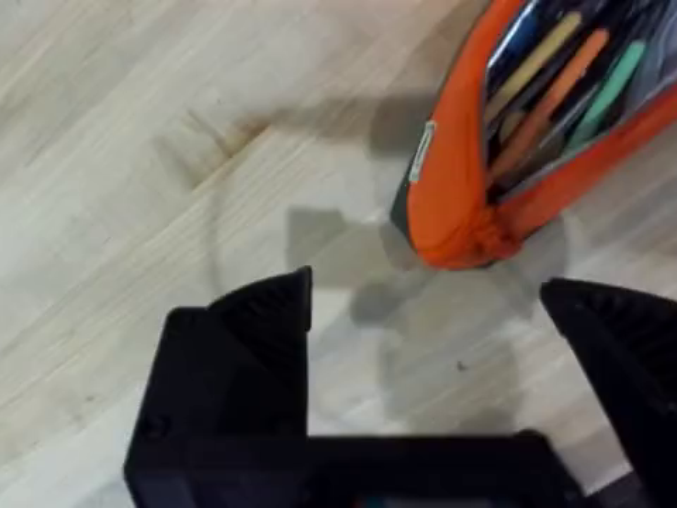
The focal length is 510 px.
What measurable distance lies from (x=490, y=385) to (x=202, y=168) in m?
0.263

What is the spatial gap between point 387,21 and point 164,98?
0.534ft

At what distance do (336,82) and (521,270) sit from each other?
183 mm

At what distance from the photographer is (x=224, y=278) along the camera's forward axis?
38.0cm

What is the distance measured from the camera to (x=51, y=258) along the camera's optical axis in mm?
386

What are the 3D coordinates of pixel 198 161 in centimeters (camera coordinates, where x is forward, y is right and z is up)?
(36.7, -10.1, 6.7)

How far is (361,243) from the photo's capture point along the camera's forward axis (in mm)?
370

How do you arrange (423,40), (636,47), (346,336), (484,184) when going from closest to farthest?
1. (484,184)
2. (636,47)
3. (423,40)
4. (346,336)

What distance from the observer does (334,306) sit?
1.242ft

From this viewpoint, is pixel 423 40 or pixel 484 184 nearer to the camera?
pixel 484 184

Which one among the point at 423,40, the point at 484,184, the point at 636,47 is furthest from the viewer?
the point at 423,40

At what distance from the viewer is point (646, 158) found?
350 millimetres

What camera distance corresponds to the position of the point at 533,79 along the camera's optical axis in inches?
12.40

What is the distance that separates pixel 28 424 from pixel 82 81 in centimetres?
27.9

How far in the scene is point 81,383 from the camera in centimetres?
40.1

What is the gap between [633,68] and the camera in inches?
12.08

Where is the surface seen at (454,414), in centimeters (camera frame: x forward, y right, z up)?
(38.7, 8.7, -12.0)

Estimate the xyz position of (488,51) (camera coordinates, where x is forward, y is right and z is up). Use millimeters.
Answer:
(266, 76, 103)

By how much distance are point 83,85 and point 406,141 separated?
235mm

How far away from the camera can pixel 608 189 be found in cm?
35.5

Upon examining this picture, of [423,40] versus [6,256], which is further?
[6,256]

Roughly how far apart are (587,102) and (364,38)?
145 mm
